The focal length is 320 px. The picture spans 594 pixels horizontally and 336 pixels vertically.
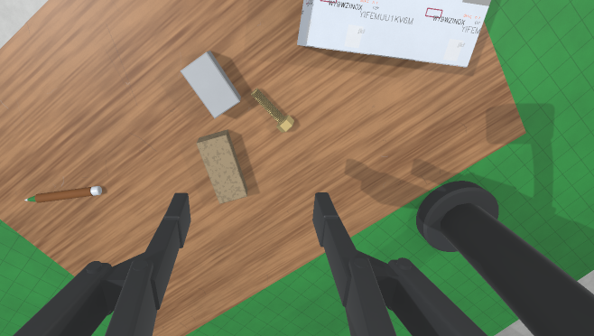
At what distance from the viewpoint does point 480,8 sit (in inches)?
10.69

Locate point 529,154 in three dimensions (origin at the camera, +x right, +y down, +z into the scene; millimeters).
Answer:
(265, -14, 399)

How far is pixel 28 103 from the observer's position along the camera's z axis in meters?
0.293

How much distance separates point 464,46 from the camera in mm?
281

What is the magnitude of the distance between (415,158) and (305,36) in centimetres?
19.4

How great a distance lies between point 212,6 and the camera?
0.948 feet

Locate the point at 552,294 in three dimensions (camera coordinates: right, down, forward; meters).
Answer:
(0.189, 0.095, 0.256)

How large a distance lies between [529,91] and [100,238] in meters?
0.511

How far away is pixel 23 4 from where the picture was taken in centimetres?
96.8

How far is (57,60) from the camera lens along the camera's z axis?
28.3 cm

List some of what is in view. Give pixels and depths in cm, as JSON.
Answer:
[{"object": "box", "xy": [222, 166], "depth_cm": 32.5}, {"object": "bolt", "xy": [273, 111], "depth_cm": 32.1}, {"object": "block", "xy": [211, 84], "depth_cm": 28.5}, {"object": "pen", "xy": [66, 194], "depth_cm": 32.3}]

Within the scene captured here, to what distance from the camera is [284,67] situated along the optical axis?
0.319 m

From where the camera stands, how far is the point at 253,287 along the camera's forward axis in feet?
1.372

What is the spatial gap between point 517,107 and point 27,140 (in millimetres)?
525
